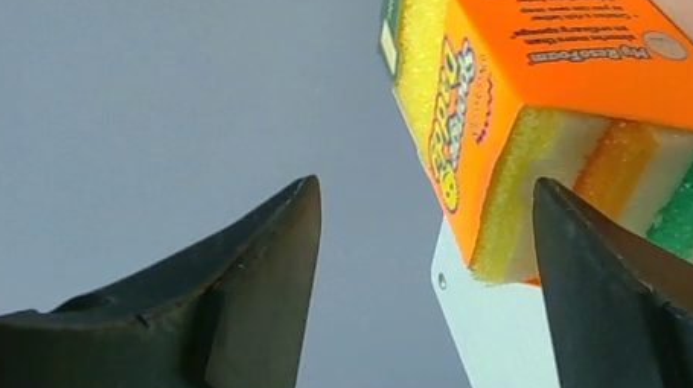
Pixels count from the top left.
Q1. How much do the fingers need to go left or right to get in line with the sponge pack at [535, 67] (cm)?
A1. 2.8 cm to the right.

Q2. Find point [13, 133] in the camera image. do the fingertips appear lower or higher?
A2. The fingertips are lower in the camera image.

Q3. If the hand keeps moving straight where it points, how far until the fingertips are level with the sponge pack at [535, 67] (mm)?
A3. 26 mm from the fingertips.

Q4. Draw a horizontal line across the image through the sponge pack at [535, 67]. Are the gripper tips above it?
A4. No.

